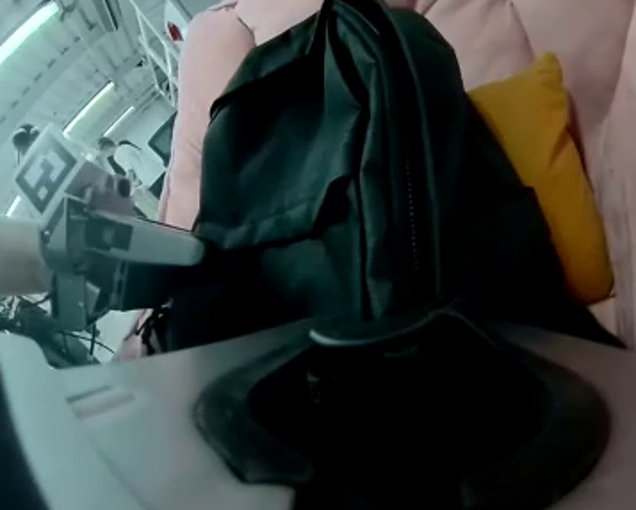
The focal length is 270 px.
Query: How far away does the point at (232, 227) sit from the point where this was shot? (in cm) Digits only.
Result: 19.2
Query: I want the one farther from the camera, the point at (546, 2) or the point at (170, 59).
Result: point at (170, 59)
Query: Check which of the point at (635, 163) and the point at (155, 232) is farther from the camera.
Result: point at (155, 232)
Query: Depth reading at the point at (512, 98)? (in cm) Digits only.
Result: 12.4
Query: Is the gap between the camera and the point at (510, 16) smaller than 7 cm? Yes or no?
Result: no
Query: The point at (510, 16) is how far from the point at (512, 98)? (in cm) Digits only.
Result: 12.3
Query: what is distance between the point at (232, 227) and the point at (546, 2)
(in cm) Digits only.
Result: 29.3
